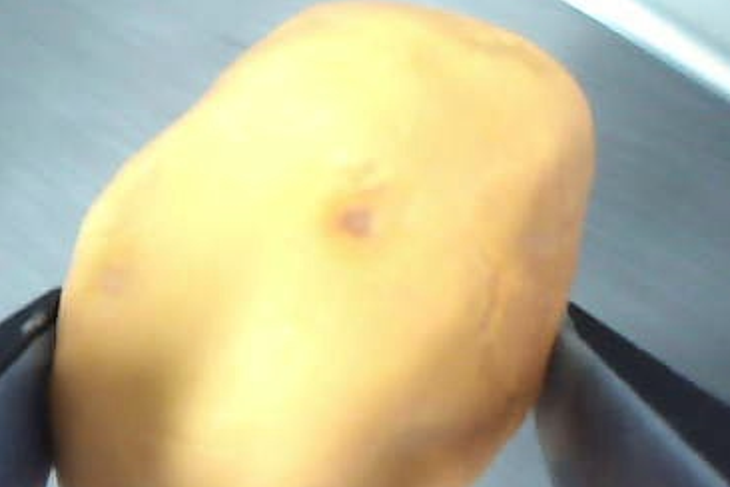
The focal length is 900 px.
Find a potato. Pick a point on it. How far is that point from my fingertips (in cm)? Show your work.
Where the fingertips would meet: at (298, 312), depth: about 13.4 cm
Potato: at (320, 280), depth: about 8.9 cm
Forward = object depth - fingertip depth = 8.9 - 13.4 = -4.5 cm
Right of the fingertips: about 0.2 cm
Down from the fingertips: about -1.2 cm
Total distance = sqrt(forward^2 + right^2 + down^2) = sqrt((-4.5)^2 + 0.2^2 + (-1.2)^2) = 4.7 cm
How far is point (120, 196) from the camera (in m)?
0.107
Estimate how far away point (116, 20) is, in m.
0.313
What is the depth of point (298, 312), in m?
0.088
